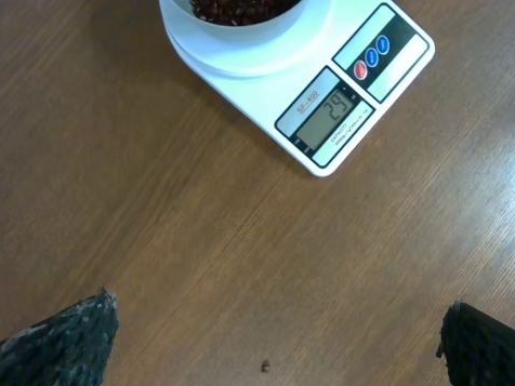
The lateral offset of the scale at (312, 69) from the gripper fingertips is 22 millimeters right.
The up/down offset of the scale from the tool axis, in the end effector's frame, is 38 millimeters up.
